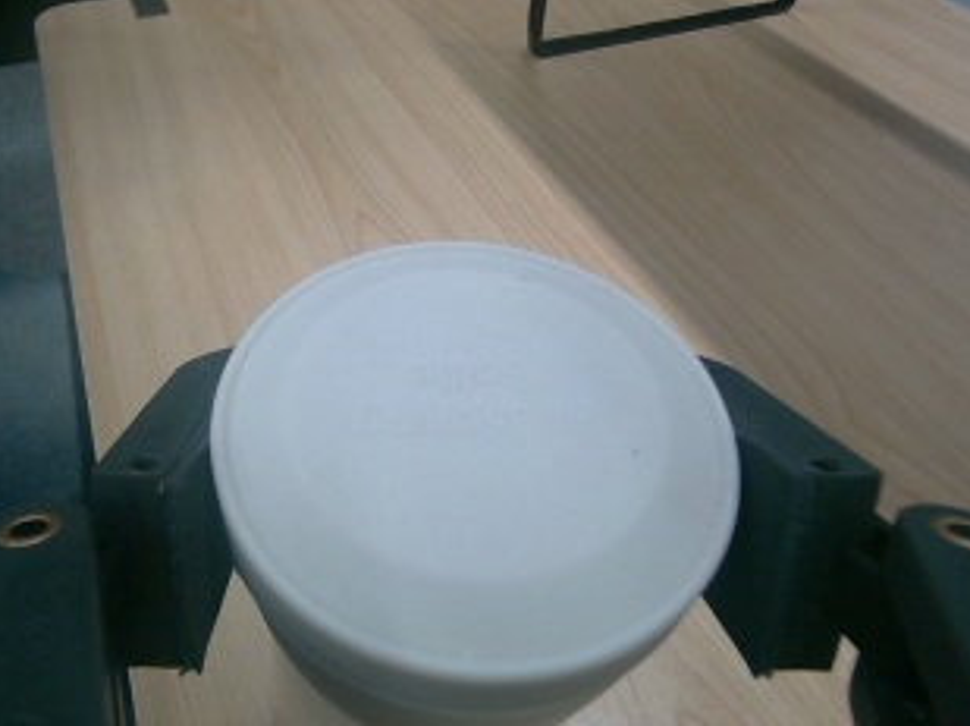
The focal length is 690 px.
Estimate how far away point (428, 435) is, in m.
0.085
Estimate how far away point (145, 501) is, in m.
0.075
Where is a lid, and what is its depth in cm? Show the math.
Position in the image: (475, 447)
Opposite edges: (215, 462), (736, 462)
Span in the image = 736 - 215 = 521 px
Real span ≈ 6.3 cm
Depth = focal length · real span / span in the image = 690 · 6.3 / 521 = 8.3 cm
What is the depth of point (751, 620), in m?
0.085
